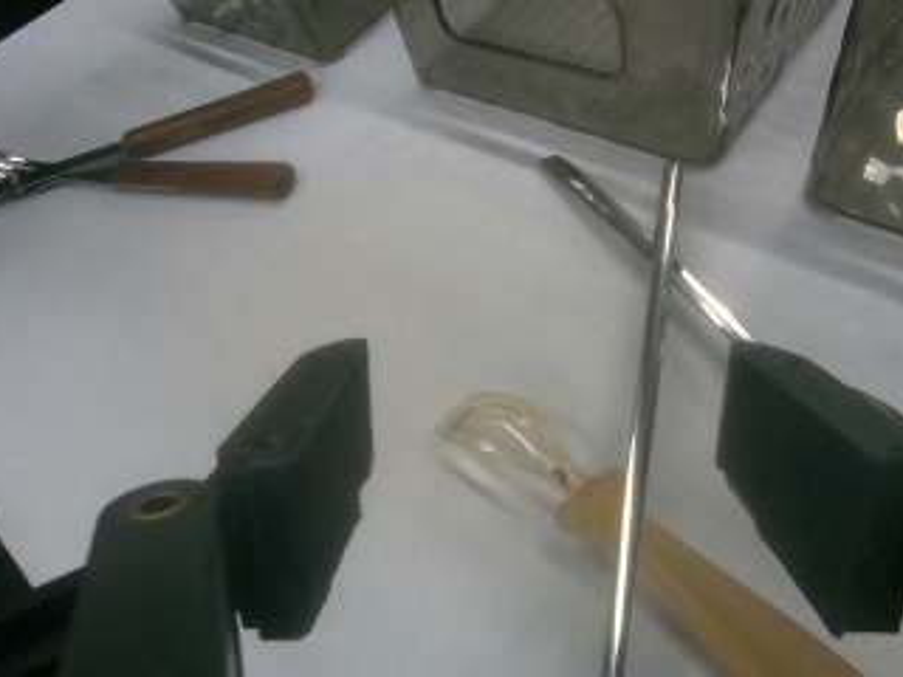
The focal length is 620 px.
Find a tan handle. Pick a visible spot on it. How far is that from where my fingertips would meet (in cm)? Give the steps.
Where the fingertips would meet: pixel (538, 375), depth ~ 11.2 cm
Tan handle: pixel (286, 91), depth ~ 29.7 cm
Ahead = object depth - fingertip depth = 29.7 - 11.2 = 18.5 cm
Right of the fingertips ~ -10.8 cm
Down from the fingertips ~ -12.7 cm
Total distance = sqrt(ahead**2 + right**2 + down**2) = sqrt(18.5**2 + (-10.8)**2 + (-12.7)**2) = 24.9 cm
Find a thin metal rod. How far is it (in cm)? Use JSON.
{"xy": [673, 179], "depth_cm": 22.4}
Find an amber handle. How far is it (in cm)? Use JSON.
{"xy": [229, 179], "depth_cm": 26.7}
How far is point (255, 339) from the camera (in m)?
0.225
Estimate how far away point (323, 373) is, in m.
0.086
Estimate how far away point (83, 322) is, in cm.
24.9
